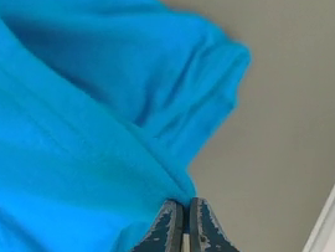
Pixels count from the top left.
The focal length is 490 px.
1. Report the point-to-point distance between the surface at (286, 18) and the surface at (317, 42).
I'd say 3.1cm.
2. Hey, which is nearer the camera, the surface at (317, 42) or the surface at (23, 41)?
The surface at (23, 41), I think.
3. Which is farther away in this picture, the surface at (25, 27) or the surface at (307, 241)?
Looks like the surface at (307, 241).
4. How far into the scene is the surface at (286, 18), counting from the camera?
I'd say 32.9cm.
5. How much is the distance from the surface at (23, 41) to the surface at (307, 241)?
roughly 24.4cm
6. How far are the surface at (25, 27) and the surface at (199, 107) from each other?
11.1cm
